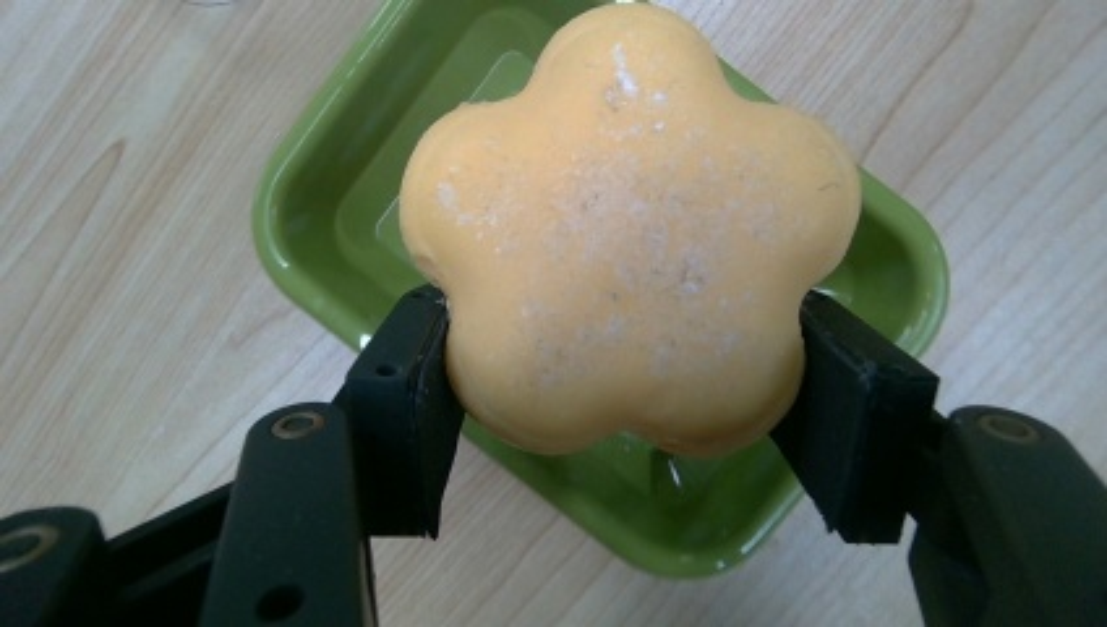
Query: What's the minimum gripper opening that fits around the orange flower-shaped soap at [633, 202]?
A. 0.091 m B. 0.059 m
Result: B
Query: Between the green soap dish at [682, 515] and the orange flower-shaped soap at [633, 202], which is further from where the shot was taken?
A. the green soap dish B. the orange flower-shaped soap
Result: A
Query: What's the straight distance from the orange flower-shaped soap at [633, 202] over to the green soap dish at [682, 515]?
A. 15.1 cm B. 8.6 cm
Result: B
